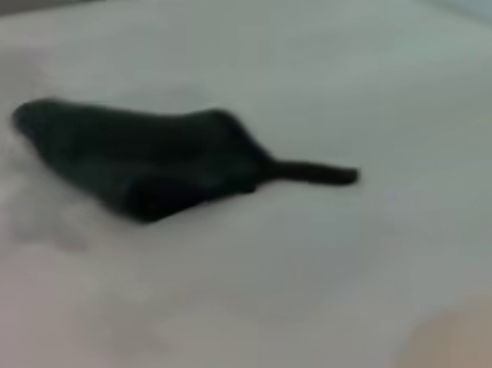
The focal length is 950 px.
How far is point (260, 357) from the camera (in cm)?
36.8
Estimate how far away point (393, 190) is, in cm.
49.6
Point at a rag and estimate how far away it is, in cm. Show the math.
Location: (146, 157)
Edge pixels: (40, 156), (358, 177)
Size in pixels = sqrt((358 - 40)**2 + (177 - 156)**2) = 319 px
Physical size ~ 16.7 cm
Distance from the camera = focal length * physical size / size in pixels = 950 * 16.7 / 319 = 49.7 cm
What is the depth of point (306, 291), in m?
0.410
